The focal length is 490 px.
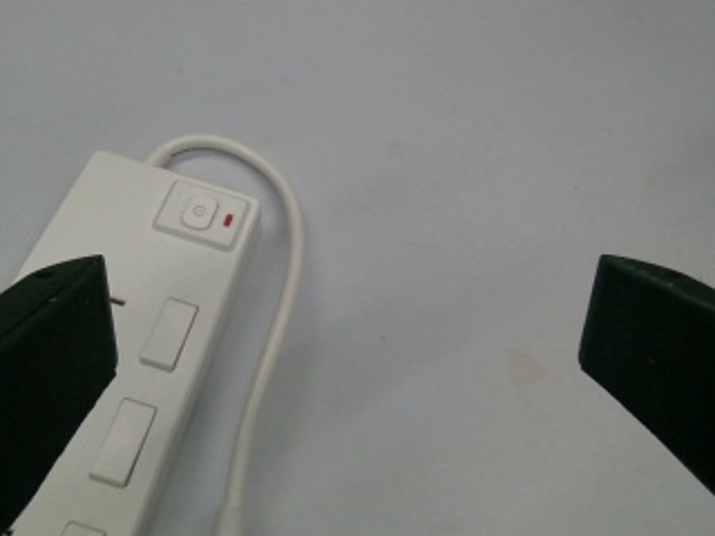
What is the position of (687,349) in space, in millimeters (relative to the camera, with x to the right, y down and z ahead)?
(50, 13, 78)

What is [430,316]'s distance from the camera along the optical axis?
248mm

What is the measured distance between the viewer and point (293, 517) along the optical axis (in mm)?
196

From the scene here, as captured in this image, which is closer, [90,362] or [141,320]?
[90,362]

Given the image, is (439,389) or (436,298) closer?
(439,389)

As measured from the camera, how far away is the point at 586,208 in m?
0.301

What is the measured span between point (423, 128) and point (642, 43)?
216mm

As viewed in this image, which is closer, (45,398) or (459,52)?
(45,398)

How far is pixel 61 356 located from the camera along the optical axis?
71mm

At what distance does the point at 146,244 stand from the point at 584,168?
0.264 meters

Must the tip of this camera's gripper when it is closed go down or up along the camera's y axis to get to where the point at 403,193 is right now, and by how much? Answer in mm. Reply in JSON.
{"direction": "up", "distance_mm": 44}

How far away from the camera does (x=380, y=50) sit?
1.073 feet

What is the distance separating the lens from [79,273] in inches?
3.11

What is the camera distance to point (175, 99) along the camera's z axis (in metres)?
0.276

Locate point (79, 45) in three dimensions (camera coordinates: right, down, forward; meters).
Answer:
(-0.169, -0.136, 0.280)

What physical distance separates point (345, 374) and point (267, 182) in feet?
0.369

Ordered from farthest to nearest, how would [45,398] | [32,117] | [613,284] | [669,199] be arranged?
[669,199], [32,117], [613,284], [45,398]

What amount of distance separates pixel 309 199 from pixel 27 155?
152 millimetres

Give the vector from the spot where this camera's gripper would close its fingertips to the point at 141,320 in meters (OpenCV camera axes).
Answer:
(-0.089, 0.020, 0.081)

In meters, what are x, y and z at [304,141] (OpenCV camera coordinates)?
(-0.031, -0.074, 0.281)

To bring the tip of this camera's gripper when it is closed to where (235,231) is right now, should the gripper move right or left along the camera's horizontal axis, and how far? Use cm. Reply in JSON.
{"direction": "left", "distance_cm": 5.6}

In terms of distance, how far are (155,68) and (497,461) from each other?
0.285 metres

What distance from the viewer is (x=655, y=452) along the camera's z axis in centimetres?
24.2

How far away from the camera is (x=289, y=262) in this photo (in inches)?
8.74

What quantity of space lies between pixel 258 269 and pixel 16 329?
17.7 cm

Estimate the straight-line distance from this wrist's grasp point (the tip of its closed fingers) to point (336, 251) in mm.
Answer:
143

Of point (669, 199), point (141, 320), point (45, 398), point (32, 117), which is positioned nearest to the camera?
point (45, 398)
